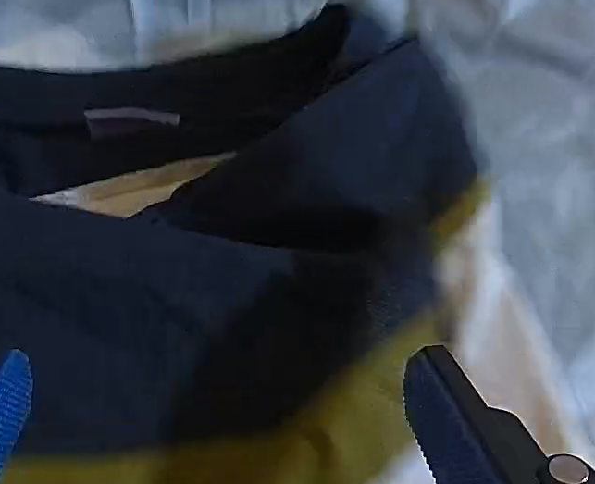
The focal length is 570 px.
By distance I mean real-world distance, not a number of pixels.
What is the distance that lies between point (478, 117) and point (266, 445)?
18.3 centimetres

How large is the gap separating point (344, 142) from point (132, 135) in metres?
0.079

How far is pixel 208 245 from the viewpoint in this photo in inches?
6.43

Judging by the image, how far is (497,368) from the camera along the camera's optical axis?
0.201 meters

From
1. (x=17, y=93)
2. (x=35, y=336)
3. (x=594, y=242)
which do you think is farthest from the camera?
(x=594, y=242)

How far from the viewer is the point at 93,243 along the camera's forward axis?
15.1cm

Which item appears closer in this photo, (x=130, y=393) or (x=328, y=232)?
(x=130, y=393)

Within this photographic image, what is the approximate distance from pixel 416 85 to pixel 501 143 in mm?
70

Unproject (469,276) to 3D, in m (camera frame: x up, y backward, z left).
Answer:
(-0.013, -0.199, -0.062)

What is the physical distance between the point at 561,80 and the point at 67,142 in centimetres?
24.9

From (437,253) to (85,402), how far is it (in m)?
0.123

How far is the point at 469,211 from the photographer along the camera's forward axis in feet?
0.678

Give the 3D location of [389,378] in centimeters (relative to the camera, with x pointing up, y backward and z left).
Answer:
(-4.2, -17.2, -2.9)

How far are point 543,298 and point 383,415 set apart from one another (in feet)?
0.354

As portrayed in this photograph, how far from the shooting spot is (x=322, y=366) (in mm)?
167

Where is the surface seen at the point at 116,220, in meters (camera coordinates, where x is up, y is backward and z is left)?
(0.006, -0.155, 0.051)

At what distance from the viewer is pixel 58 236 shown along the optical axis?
0.147m

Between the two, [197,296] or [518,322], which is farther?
[518,322]

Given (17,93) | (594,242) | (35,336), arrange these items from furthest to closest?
1. (594,242)
2. (17,93)
3. (35,336)

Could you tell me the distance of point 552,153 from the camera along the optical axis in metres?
0.270

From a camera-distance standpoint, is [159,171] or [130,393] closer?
[130,393]

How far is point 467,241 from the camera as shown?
0.663 ft

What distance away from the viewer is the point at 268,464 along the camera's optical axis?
0.513 feet
